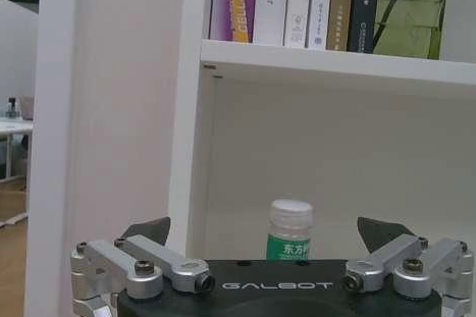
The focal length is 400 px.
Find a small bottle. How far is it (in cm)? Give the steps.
Pixel: (291, 216)
Edge pixels: (269, 228), (309, 232)
Span in the image = √((309 - 269)² + (232 - 228)²) = 40 px
True span ≈ 3.6 cm
Depth = focal length × true span / span in the image = 400 × 3.6 / 40 = 36.0 cm
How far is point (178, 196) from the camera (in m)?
0.346
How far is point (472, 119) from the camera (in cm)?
58.2
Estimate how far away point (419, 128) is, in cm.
58.2
